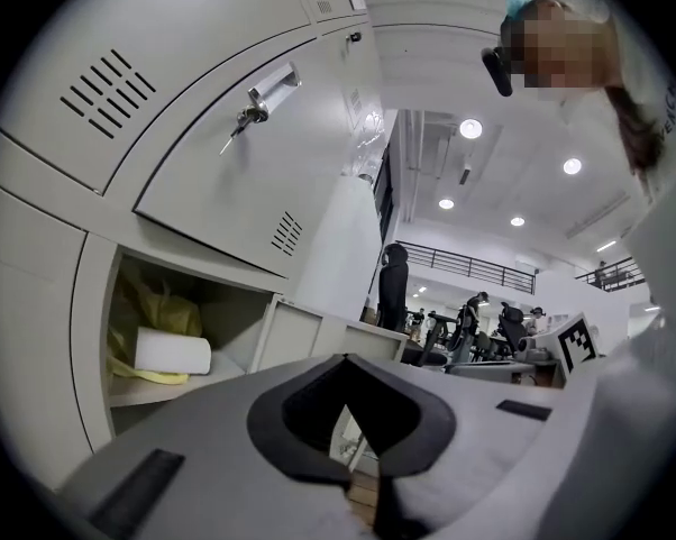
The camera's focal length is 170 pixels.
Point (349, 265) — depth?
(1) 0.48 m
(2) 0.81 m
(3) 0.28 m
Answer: 1
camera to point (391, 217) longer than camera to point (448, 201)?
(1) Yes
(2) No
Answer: 1
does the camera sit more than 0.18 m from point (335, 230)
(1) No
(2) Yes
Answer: 2
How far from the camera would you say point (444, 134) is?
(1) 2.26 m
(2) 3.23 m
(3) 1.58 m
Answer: 2
